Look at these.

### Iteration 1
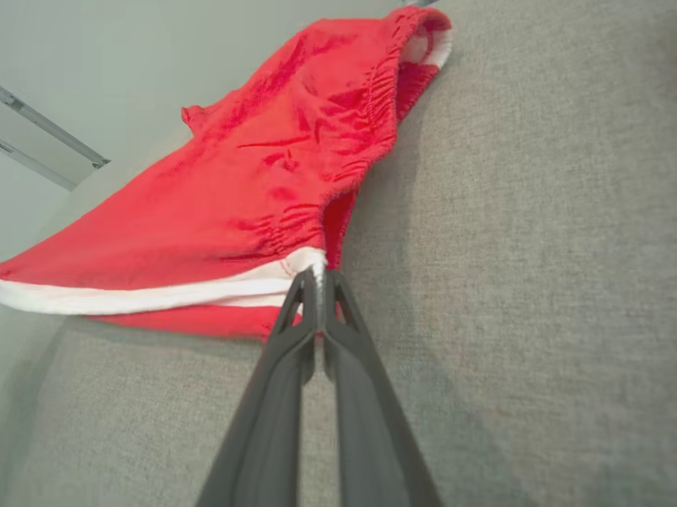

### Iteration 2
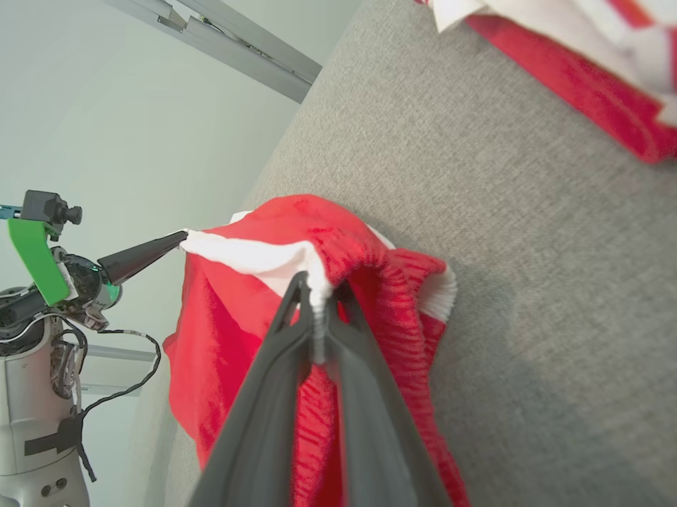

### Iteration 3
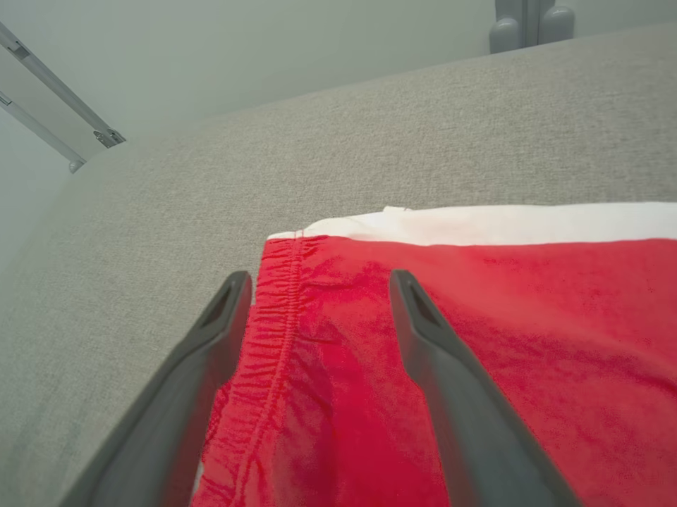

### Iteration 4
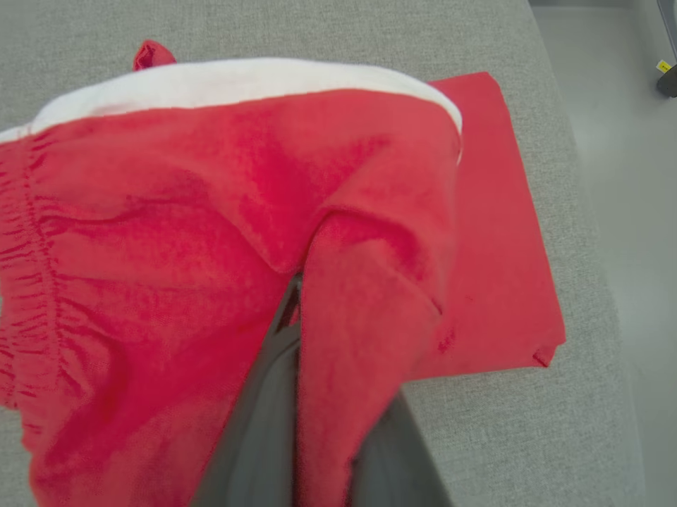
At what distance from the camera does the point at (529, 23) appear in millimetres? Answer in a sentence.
It's about 204mm away.

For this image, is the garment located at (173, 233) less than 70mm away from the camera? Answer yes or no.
no

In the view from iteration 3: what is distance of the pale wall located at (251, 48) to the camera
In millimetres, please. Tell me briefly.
Somewhere near 599mm.

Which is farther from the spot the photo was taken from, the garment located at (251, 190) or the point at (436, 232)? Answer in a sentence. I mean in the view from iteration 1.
The more distant is the garment located at (251, 190).

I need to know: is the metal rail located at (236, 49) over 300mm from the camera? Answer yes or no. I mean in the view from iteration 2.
yes

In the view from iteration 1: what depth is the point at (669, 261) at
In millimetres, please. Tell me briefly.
Roughly 102mm.

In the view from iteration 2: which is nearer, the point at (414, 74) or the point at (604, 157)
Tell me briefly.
Going with the point at (604, 157).

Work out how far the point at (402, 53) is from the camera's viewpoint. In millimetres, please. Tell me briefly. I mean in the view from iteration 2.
Around 168mm.

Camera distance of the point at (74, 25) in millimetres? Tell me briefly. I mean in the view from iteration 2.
About 429mm from the camera.

